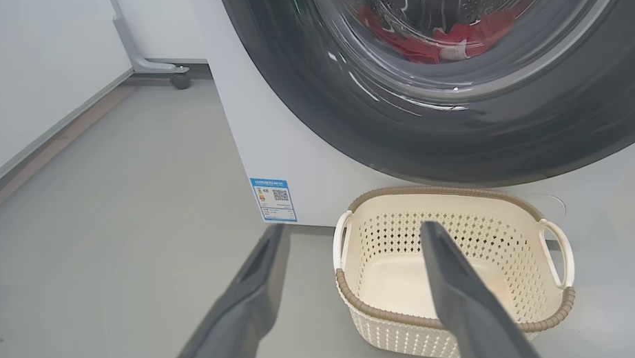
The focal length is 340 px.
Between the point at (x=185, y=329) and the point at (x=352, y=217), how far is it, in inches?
~12.6 in.
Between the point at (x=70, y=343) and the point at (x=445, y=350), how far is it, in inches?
~22.8 in.
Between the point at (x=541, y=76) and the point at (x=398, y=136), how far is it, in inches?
~6.9 in.
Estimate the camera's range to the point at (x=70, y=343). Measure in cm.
~54.9 cm.
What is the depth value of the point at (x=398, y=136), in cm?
~43.7 cm.
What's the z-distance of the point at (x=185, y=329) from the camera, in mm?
~544 mm.
